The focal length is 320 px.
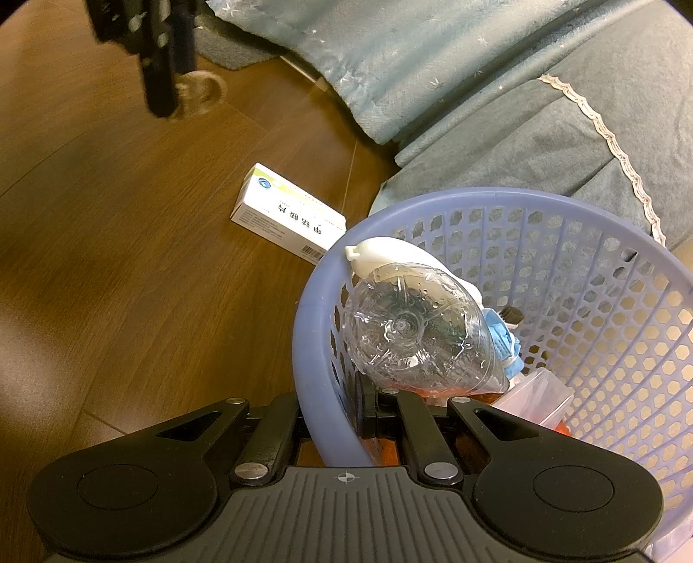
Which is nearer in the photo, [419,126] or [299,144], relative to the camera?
[299,144]

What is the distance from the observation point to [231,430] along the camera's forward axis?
0.071 m

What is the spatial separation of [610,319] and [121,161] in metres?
0.394

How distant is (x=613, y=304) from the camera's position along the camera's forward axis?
0.557 ft

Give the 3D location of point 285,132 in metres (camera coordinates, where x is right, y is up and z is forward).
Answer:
(-0.083, 0.237, 0.413)

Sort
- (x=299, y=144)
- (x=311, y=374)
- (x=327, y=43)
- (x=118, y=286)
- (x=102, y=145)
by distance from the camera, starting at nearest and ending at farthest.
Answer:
1. (x=311, y=374)
2. (x=118, y=286)
3. (x=102, y=145)
4. (x=299, y=144)
5. (x=327, y=43)

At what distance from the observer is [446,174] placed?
17.07 inches

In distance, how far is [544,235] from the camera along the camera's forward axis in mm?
186

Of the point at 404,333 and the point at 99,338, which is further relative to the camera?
the point at 99,338

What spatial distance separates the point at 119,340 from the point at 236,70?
0.482 metres

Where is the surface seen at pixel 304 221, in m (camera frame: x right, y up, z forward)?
(-0.037, 0.073, 0.300)

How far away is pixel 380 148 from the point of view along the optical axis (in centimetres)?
66.6

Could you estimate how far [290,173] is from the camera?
1.201 ft

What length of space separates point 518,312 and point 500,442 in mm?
182

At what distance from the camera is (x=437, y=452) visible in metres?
0.062

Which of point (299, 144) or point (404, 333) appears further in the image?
point (299, 144)

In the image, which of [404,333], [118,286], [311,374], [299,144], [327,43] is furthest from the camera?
[327,43]

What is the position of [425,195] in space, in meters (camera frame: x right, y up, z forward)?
(0.046, 0.060, 0.177)

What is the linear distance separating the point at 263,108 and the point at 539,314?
43.8cm

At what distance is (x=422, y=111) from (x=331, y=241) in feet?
1.427

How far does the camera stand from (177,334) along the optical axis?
7.32 inches

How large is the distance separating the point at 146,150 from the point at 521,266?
1.044ft

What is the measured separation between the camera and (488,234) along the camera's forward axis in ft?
0.631
